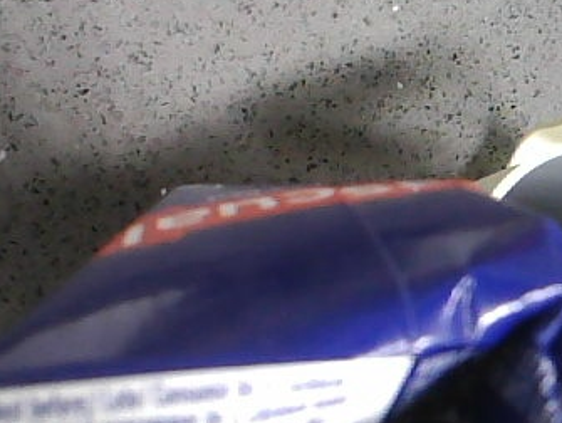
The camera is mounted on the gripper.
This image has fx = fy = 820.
Operator: Any idea how far the surface at (x=56, y=183) is from the surface at (x=314, y=168)? A rough figure will do. Tell me briefly.
Robot: I'd say 9 cm.
Operator: distance camera the surface at (x=4, y=245)
A rough figure will do. Tell me briefly.
Robot: Looks like 29 cm.
Operator: I need the actual distance from the surface at (x=333, y=214) to the surface at (x=4, y=245), not the on-screen one. A rough figure will do. Tell me briefly.
Robot: Just about 23 cm.
Operator: How far back from the lens is the surface at (x=314, y=168)? A rough figure will do. Tell me briefly.
Robot: Approximately 31 cm.
